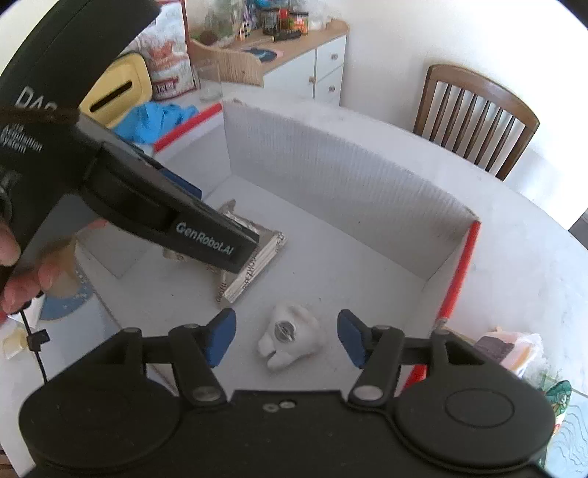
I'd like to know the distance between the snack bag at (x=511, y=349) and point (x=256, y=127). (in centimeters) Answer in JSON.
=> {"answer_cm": 31.7}
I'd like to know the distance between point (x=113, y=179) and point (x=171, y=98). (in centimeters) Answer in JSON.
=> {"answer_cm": 54.7}
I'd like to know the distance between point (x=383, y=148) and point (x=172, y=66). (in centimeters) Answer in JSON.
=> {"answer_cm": 44.1}
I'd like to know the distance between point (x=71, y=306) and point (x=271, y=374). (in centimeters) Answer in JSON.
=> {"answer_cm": 24.9}
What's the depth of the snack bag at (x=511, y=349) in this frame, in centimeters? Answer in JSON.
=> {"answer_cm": 15.6}
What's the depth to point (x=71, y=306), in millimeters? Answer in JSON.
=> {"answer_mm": 247}
